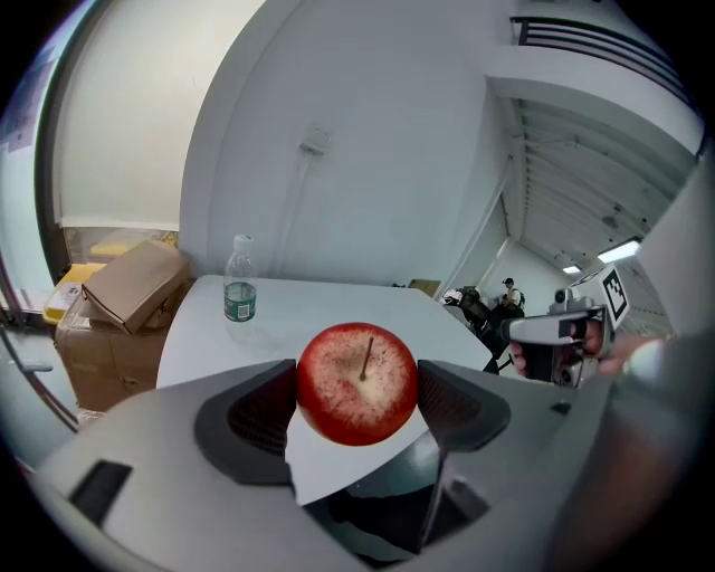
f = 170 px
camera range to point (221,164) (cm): 32.9
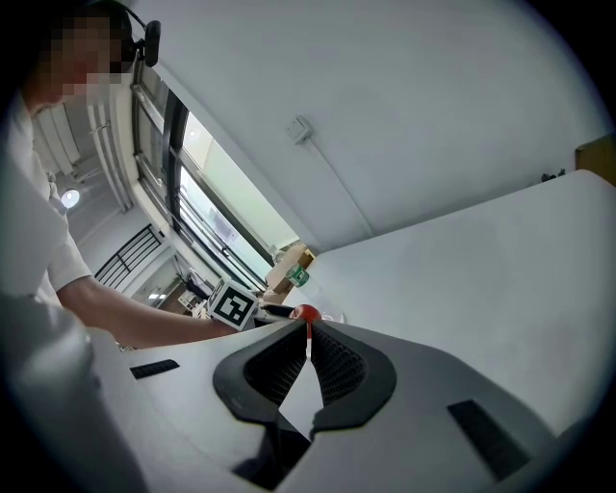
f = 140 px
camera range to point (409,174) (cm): 39.8
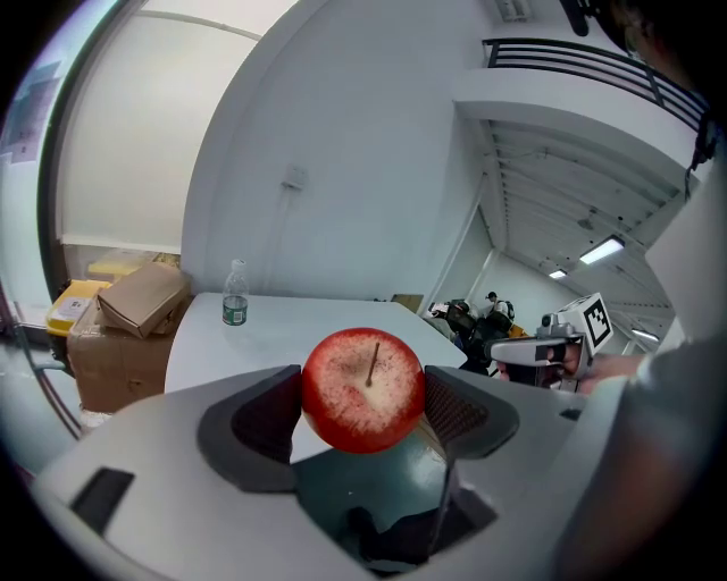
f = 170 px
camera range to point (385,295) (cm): 136.4
